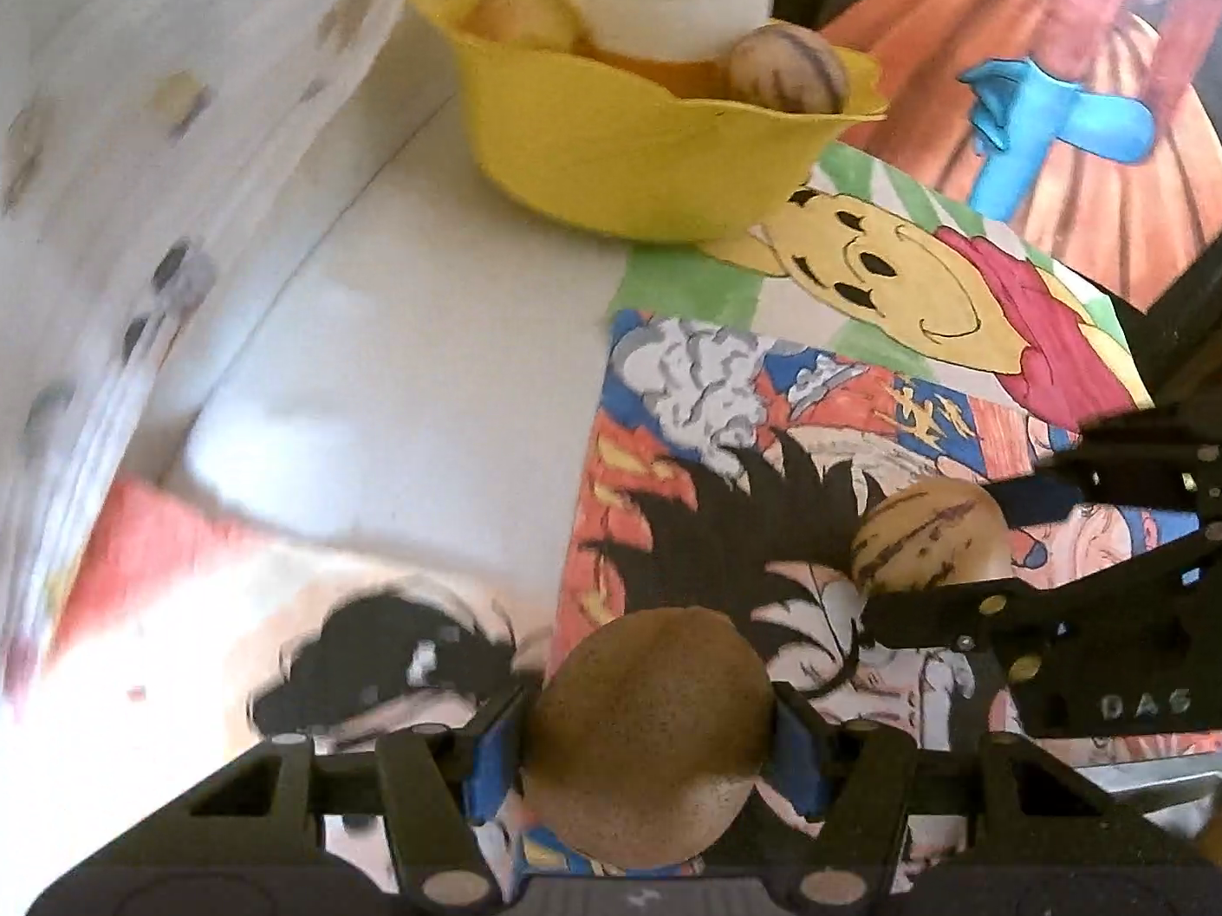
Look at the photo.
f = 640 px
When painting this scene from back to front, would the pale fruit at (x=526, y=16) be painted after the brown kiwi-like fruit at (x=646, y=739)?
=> no
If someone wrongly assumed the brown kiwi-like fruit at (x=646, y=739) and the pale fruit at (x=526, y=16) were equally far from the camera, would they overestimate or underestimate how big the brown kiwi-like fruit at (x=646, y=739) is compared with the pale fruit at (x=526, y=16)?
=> overestimate
